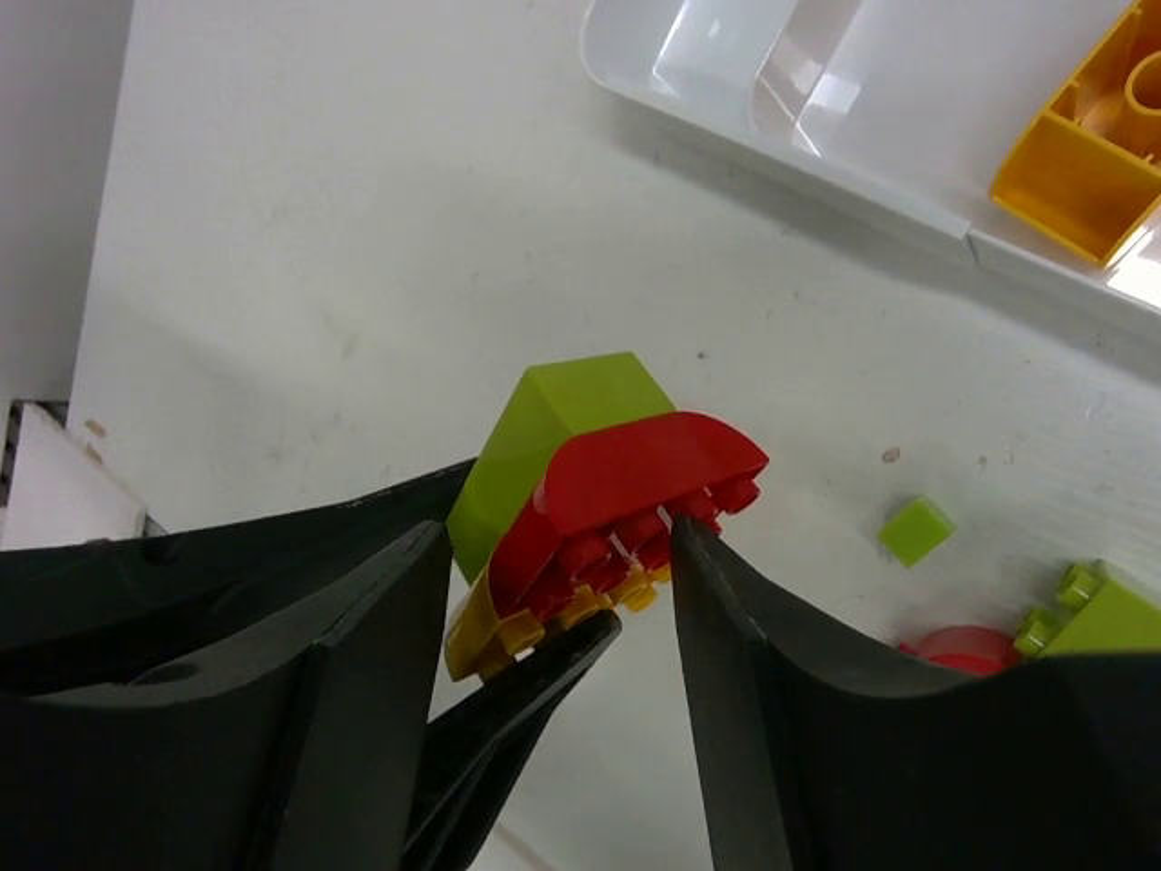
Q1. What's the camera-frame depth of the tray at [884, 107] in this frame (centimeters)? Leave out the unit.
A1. 21.1

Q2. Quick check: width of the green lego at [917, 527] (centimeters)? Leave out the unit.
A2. 1.8

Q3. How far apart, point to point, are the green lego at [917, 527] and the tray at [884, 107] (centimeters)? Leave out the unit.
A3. 12.4

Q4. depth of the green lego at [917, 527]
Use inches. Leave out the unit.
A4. 7.8

